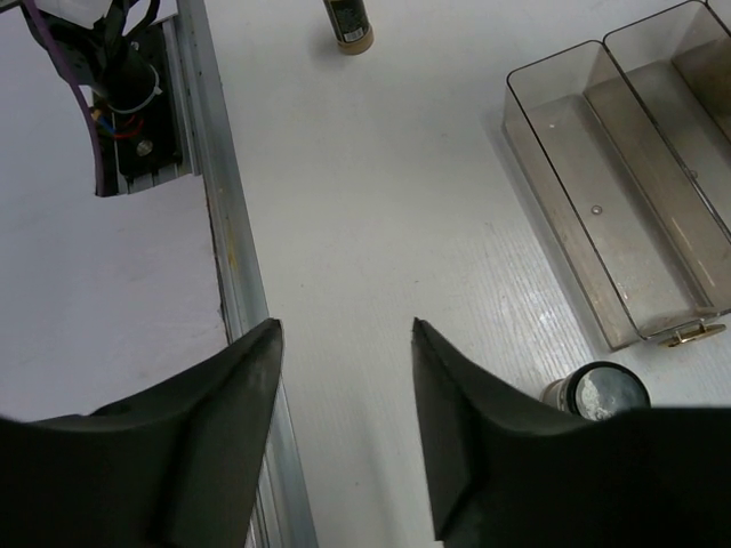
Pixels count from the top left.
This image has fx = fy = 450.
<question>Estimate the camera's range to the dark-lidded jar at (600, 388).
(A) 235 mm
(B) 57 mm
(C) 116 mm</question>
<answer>A</answer>
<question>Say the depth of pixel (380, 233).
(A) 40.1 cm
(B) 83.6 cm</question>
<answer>A</answer>
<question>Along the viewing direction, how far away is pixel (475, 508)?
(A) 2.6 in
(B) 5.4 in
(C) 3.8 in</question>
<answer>A</answer>
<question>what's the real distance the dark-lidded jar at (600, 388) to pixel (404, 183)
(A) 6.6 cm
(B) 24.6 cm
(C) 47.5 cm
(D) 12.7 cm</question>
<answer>B</answer>
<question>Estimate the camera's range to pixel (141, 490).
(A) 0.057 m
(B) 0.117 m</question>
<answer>A</answer>
